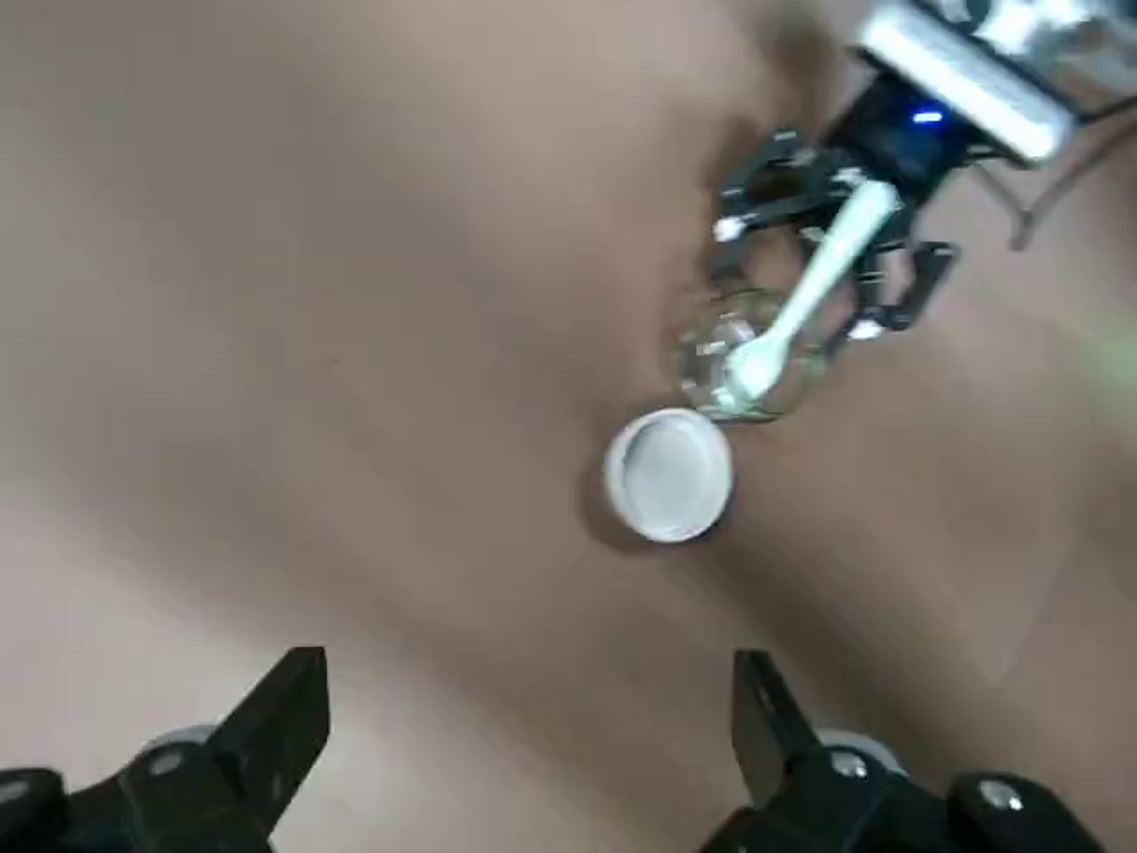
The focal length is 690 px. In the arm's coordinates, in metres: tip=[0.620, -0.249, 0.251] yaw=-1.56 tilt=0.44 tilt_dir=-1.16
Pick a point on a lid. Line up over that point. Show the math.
Lid: at (670, 473)
Spot straight below the gripper: (387, 542)
Offset right in the picture: about 0.176 m
Offset up in the picture: about 0.038 m
Picture right, in the arm's axes = (cos(yaw), sin(yaw)) = (cos(-1.56), sin(-1.56)) = (0.011, -1.000)
Picture up, in the arm's axes = (-sin(yaw), cos(yaw)) = (1.000, 0.011)
Move = offset right * picture right + offset up * picture up = 0.176 * (0.011, -1.000) + 0.038 * (1.000, 0.011) = (0.040, -0.176) m
Target = tip + move = (0.620, -0.249) + (0.040, -0.176) = (0.660, -0.425) m
Length of the move = sqrt(0.040^2 + (-0.176)^2) = 0.180 m
Lined up to begin with (within 0.02 m)? 0.180 >= 0.02, so no
